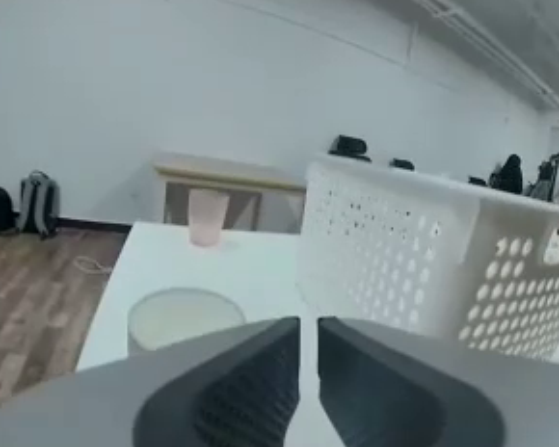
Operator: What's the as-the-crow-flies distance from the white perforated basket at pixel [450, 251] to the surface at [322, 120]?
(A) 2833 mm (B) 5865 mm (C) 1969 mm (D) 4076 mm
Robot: A
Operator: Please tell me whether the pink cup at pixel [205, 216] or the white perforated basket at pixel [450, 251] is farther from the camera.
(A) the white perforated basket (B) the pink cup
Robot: B
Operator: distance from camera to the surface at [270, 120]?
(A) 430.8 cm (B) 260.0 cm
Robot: B
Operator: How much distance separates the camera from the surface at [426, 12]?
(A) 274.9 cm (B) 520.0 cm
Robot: A
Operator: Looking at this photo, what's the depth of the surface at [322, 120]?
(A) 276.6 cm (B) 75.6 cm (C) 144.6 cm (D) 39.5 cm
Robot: A
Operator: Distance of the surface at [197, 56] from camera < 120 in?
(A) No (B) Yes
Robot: B
